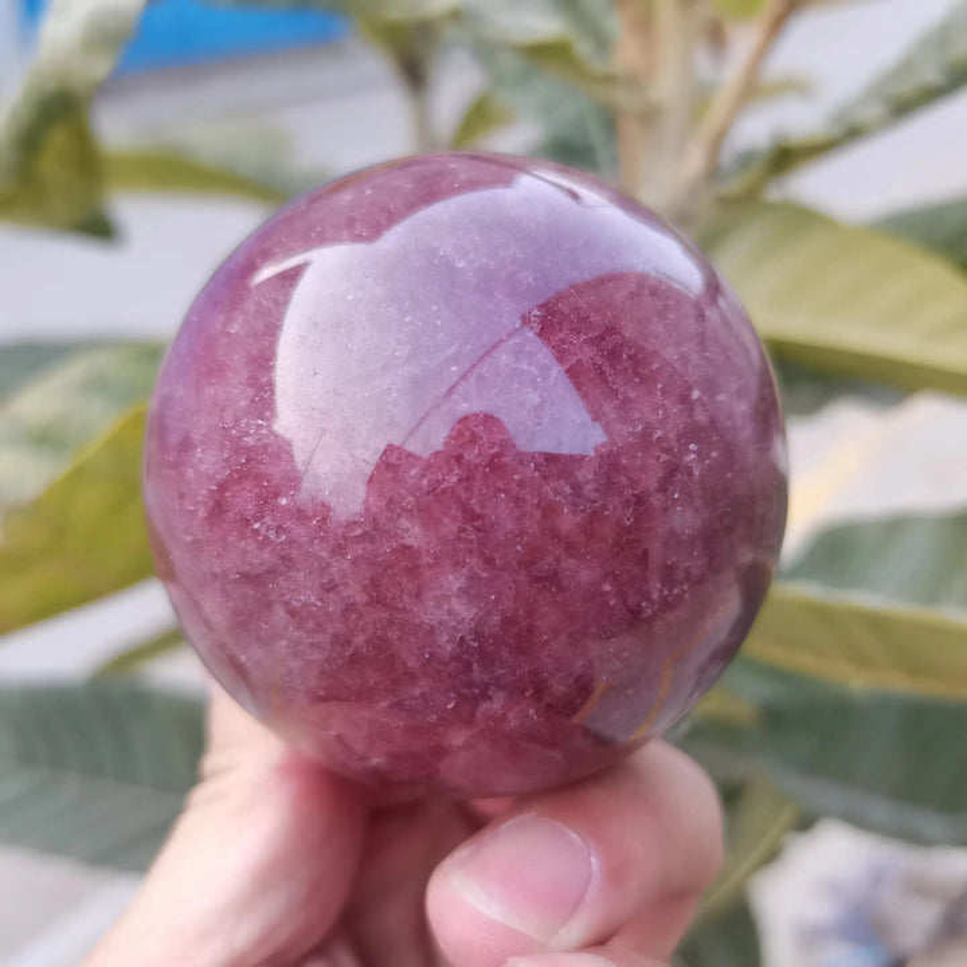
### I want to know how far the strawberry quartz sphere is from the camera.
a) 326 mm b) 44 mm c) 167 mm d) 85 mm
c)

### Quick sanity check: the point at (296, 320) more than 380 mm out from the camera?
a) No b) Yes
a)

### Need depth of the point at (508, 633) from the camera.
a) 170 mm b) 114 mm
a)

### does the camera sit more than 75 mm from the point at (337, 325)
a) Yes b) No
a)

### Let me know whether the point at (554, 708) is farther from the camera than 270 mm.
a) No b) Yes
a)

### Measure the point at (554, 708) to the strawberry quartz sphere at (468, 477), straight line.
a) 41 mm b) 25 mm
b)

